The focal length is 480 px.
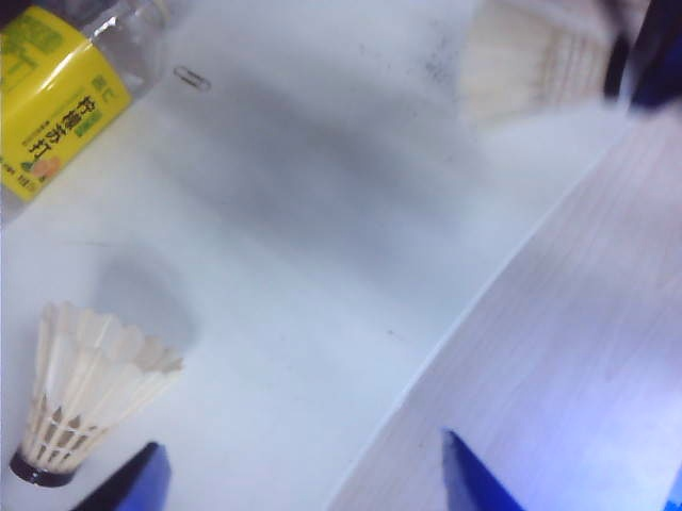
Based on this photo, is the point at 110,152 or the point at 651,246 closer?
the point at 110,152

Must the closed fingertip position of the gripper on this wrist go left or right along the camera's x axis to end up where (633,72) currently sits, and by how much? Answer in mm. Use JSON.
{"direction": "right", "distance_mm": 125}

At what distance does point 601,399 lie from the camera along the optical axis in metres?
0.296

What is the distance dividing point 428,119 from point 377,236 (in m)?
0.086

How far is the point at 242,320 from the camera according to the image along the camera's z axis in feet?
0.830

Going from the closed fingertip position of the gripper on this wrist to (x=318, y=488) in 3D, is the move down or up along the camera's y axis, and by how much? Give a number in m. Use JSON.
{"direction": "down", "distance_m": 0.069}

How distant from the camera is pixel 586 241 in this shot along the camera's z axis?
334 mm

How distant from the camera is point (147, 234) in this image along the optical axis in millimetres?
271

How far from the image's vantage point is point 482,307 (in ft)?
1.038

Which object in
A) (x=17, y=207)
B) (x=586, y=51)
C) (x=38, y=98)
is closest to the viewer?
(x=586, y=51)

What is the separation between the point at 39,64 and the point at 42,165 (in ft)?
0.170

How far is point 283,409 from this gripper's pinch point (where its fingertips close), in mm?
149

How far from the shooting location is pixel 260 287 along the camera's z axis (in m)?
0.260

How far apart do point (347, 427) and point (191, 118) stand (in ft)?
0.672

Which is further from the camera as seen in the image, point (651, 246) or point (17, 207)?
point (651, 246)

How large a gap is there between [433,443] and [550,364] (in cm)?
8.9

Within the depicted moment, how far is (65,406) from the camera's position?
0.196 meters

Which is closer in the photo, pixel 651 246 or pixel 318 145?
pixel 318 145

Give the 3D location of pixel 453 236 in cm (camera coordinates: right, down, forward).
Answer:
(5.8, -1.1, 27.2)

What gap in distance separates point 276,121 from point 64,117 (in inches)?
4.49

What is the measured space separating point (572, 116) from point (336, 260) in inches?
6.87

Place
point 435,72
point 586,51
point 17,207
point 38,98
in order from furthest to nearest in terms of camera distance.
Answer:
point 435,72
point 17,207
point 38,98
point 586,51

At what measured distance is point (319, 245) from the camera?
269 mm

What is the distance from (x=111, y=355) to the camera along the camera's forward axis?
24.2 cm

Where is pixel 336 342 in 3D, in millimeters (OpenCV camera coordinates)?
(-7, 44, 249)

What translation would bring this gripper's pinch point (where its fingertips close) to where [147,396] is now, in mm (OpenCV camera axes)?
(-80, 24, 119)

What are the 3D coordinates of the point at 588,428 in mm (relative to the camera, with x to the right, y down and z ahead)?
(142, 103, 290)
